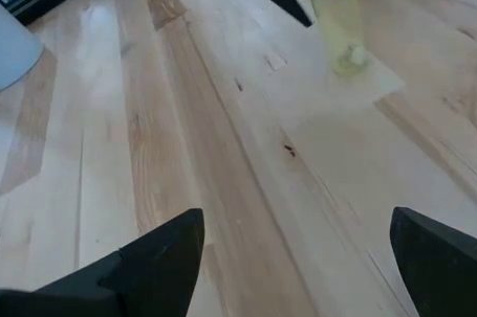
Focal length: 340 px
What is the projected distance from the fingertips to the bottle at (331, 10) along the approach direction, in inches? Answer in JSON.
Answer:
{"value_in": 3.6}
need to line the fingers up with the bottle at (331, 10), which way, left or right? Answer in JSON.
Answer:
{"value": "right"}
